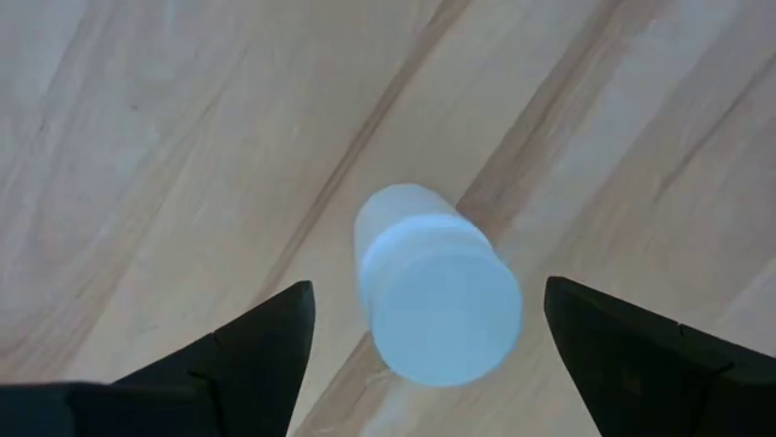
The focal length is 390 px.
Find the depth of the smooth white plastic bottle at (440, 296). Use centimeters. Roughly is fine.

9 centimeters

